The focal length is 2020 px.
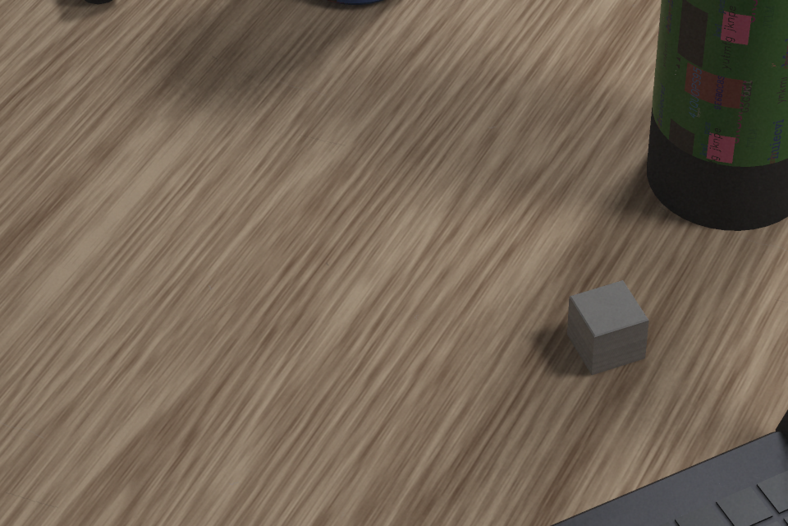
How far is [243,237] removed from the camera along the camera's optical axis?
3.035 ft

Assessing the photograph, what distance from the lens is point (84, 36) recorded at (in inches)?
40.49

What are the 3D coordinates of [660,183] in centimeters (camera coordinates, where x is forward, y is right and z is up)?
(92.9, 12.2, 3.6)

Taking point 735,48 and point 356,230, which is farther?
point 356,230

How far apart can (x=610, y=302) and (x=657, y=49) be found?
0.120 meters

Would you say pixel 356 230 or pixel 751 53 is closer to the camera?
pixel 751 53

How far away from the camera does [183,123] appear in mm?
981

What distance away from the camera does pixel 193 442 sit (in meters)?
0.842

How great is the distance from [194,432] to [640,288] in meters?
0.208

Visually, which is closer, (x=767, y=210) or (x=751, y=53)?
(x=751, y=53)

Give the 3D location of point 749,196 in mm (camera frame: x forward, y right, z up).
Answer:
(905, 159, 30)

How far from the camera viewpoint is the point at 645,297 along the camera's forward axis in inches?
35.16

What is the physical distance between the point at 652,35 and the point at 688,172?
13.4cm

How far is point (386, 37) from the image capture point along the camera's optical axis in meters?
1.022

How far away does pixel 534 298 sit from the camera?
0.894 m

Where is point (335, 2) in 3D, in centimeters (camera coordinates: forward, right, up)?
(103.7, -3.0, 13.4)

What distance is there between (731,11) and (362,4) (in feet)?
0.854

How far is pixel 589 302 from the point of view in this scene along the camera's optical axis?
0.858 m

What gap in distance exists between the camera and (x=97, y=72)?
1.009 metres

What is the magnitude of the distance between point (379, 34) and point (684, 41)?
210mm

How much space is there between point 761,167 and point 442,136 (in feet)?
0.525
